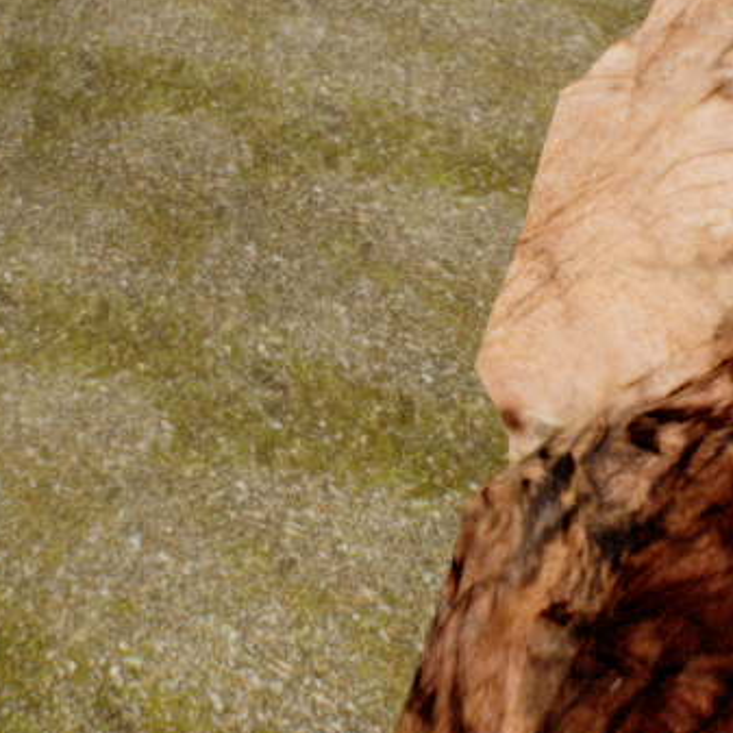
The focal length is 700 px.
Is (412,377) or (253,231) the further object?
(253,231)

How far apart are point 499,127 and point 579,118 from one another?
84 centimetres

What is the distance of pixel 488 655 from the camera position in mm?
5086

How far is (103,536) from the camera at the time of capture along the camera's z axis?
244 inches

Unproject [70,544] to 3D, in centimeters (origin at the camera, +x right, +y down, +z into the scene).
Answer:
(-261, 152, 618)

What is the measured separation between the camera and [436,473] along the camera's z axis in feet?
21.5

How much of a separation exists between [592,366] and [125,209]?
5.20 metres

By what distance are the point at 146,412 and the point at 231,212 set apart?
7.55ft

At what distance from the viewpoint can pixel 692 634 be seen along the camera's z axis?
359 centimetres

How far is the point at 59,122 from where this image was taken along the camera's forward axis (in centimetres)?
822

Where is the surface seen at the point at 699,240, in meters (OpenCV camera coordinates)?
(2.85, -1.13, 6.13)

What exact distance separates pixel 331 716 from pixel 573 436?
2.87 meters

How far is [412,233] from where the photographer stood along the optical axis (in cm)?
712

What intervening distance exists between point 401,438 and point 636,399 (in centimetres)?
206

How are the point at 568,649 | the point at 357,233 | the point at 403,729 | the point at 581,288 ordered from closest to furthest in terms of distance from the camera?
the point at 568,649 → the point at 403,729 → the point at 581,288 → the point at 357,233

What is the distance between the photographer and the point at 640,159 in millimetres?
6737

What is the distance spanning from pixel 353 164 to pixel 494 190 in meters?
1.54

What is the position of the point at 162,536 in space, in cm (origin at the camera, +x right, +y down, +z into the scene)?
(-178, 142, 614)

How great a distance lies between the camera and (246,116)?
7.67 meters

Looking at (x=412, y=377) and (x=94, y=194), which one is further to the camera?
(x=94, y=194)

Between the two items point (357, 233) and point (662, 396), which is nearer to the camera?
point (662, 396)

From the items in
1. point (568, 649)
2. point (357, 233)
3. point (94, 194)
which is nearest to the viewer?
point (568, 649)

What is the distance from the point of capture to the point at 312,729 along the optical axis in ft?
18.3
